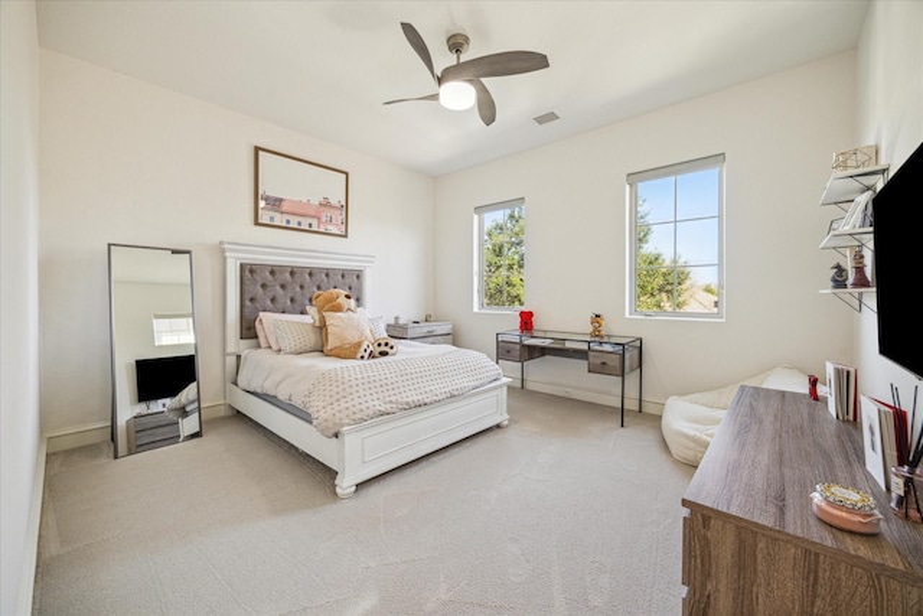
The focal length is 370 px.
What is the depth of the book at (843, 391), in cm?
160.1
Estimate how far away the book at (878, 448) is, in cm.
108.6
